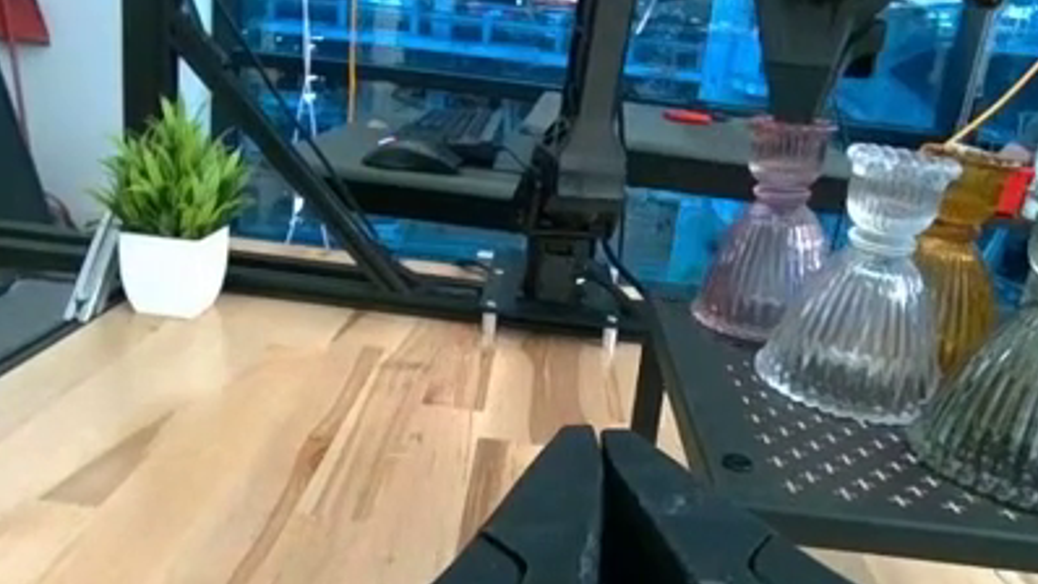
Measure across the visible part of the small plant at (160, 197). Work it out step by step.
Actual size: about 9.9 cm
Edge pixels: (131, 231), (213, 136)
Size in pixels = sqrt((213 - 131)^2 + (231 - 136)^2) = 125 px
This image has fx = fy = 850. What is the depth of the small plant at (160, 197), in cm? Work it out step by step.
Depth = focal length * actual size / size in pixels = 850 * 9.9 / 125 = 67.3 cm
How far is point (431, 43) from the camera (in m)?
2.972
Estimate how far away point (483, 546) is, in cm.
7.2
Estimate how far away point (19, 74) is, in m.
2.768
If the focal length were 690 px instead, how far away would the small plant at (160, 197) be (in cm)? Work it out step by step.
Depth = focal length * actual size / size in pixels = 690 * 9.9 / 125 = 54.6 cm
